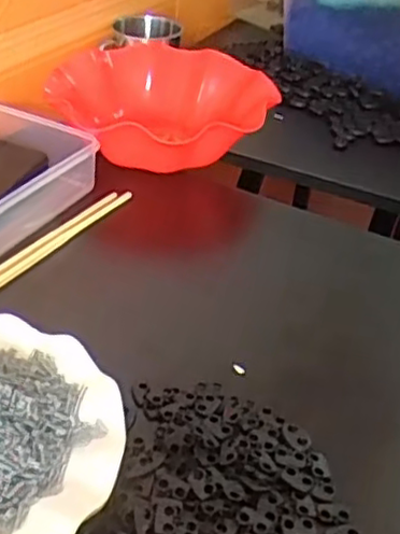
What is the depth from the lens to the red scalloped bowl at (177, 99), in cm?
74.7
